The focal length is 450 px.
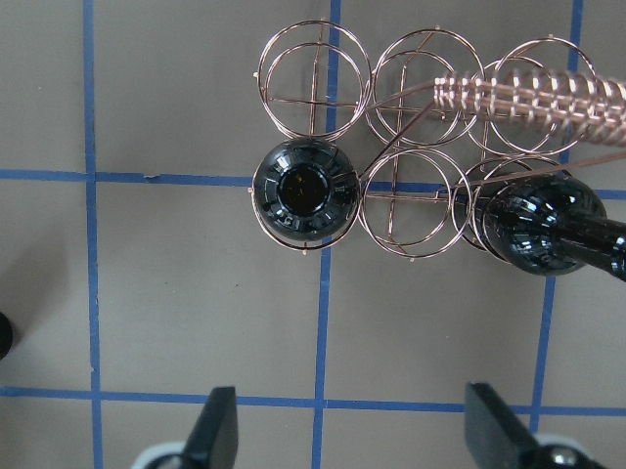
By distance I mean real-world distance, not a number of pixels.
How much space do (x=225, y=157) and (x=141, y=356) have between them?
0.233 metres

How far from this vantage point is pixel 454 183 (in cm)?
46.3

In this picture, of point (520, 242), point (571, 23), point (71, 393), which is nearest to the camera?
point (520, 242)

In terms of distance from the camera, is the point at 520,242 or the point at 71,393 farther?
the point at 71,393

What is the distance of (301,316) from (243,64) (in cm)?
26.4

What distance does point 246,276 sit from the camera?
47.6cm

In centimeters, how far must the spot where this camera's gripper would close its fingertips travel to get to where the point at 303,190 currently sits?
9.6

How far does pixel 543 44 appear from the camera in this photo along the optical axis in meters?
0.444

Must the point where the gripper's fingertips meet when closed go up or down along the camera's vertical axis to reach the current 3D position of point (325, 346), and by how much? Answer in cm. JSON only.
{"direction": "down", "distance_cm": 6.4}

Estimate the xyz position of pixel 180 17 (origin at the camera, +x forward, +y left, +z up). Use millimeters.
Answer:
(441, 135, 210)

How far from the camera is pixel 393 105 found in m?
0.454

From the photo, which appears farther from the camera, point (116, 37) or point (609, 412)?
point (609, 412)

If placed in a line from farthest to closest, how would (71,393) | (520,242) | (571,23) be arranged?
(71,393) → (571,23) → (520,242)

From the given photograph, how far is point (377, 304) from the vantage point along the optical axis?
1.574 feet

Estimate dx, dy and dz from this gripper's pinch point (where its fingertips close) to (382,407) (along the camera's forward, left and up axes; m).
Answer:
(0.336, -0.060, -0.134)

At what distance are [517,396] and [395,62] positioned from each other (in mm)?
379

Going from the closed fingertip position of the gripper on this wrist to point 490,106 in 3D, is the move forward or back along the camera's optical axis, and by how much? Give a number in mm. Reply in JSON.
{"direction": "back", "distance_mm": 19}

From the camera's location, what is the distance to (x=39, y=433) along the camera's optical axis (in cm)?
50.2

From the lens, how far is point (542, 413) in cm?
49.6

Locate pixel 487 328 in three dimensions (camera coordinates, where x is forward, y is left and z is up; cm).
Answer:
(48.3, -18.1, -10.4)

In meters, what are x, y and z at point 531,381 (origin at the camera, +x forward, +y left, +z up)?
(0.491, -0.232, -0.164)

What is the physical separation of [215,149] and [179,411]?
0.289 meters

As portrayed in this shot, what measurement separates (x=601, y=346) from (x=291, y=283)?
0.340 m

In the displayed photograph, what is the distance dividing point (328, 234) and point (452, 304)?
229 millimetres

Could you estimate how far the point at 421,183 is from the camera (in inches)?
18.18

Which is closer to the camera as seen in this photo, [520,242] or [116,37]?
[520,242]

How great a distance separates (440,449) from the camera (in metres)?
0.502
